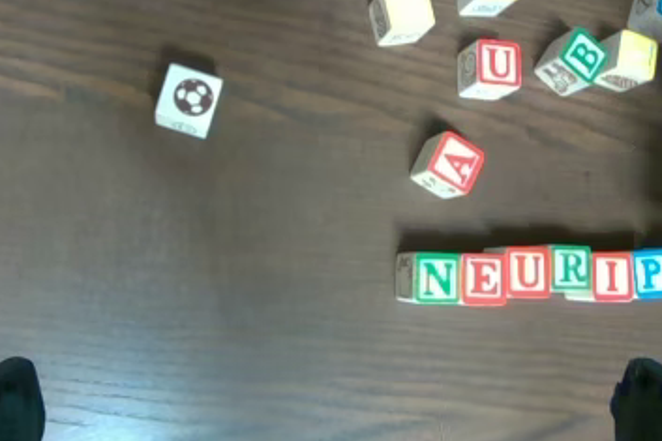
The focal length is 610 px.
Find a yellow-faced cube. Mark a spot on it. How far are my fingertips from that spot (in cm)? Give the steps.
Where the fingertips would meet: pixel (317, 395), depth ~ 9.5 cm
Yellow-faced cube: pixel (400, 8), depth ~ 37.7 cm
Ahead = object depth - fingertip depth = 37.7 - 9.5 = 28.2 cm
Right of the fingertips ~ 4.9 cm
Down from the fingertips ~ -14.0 cm
Total distance = sqrt(ahead**2 + right**2 + down**2) = sqrt(28.2**2 + 4.9**2 + (-14.0)**2) = 31.9 cm
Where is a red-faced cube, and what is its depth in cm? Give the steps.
Pixel: (492, 57)
Opposite edges: (458, 70), (520, 70)
Size in the image = 520 - 458 = 62 px
Physical size ~ 3.9 cm
Depth = focal length * physical size / size in the image = 610 * 3.9 / 62 = 38.4 cm
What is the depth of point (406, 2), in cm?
37.8
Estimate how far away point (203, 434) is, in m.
0.343
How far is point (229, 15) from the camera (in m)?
0.382
